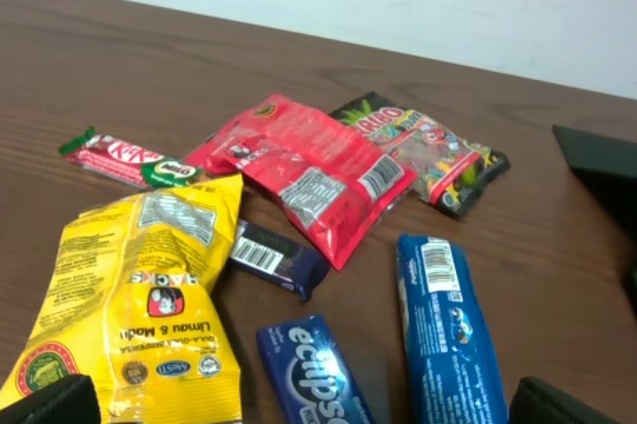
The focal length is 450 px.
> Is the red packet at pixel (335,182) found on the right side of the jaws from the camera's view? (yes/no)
yes
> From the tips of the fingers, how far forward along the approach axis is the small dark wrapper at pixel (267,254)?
7.0 inches
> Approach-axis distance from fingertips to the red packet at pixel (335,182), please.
8.9 inches
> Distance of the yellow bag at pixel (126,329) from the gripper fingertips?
5.2 inches
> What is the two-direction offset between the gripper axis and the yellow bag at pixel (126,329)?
3.1 inches to the left; 2.1 inches down
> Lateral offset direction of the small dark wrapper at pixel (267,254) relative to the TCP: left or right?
left
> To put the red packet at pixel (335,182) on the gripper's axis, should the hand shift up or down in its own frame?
down
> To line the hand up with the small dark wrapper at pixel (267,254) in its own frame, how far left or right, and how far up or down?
0.8 inches to the left; 2.3 inches down
